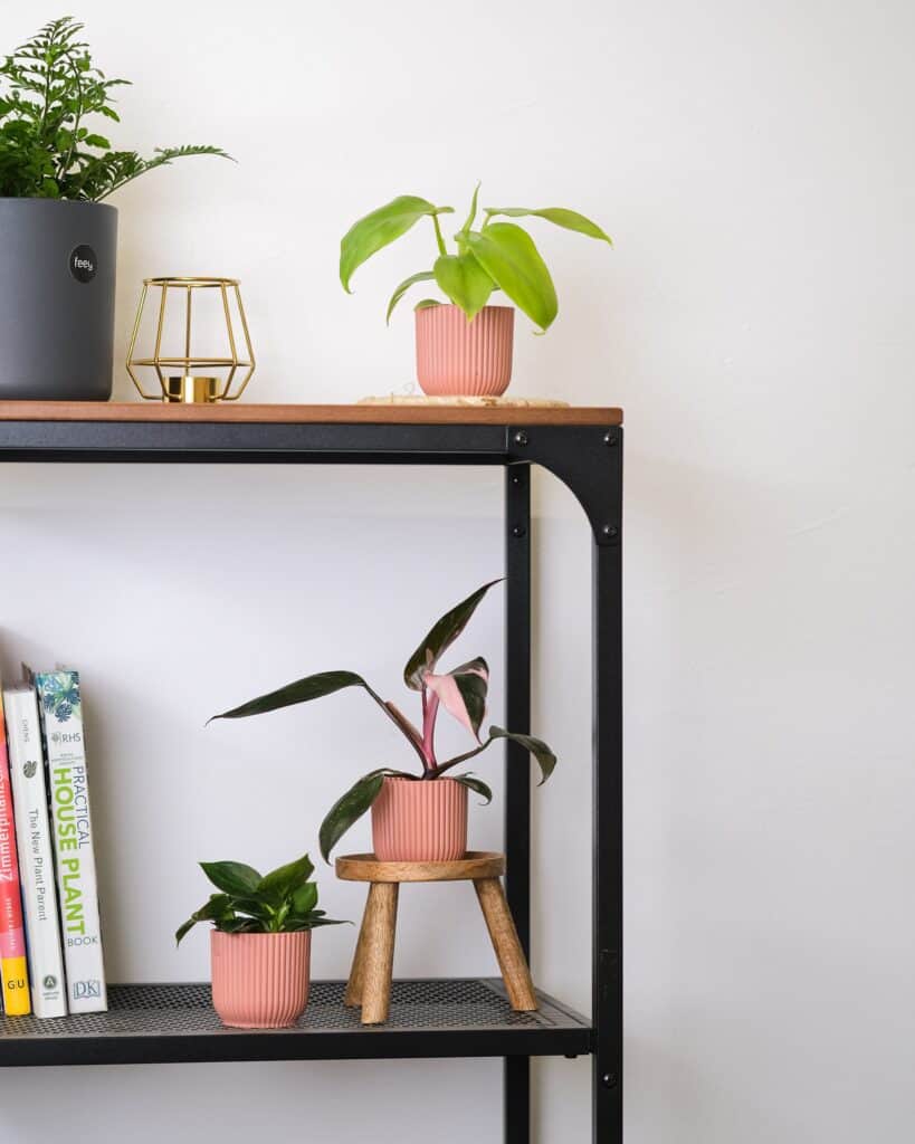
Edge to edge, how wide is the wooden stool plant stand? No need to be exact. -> 0.1 meters
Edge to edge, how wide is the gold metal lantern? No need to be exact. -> 0.1 meters
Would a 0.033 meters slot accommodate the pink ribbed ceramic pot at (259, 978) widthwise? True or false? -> False
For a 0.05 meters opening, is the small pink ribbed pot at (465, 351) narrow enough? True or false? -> False
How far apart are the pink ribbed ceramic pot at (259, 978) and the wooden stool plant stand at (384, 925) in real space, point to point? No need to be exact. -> 0.1 meters
